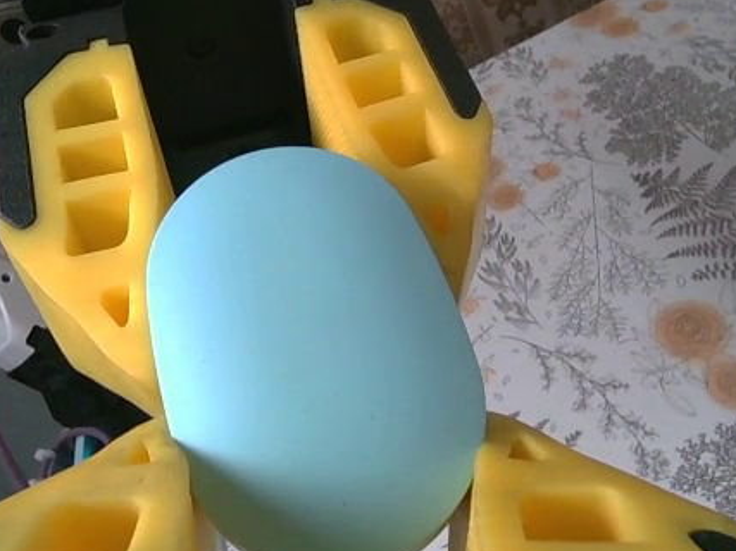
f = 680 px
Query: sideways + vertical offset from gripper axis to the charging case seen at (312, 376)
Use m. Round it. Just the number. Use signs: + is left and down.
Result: 0.00, -0.02
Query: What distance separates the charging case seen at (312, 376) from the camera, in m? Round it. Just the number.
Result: 0.08
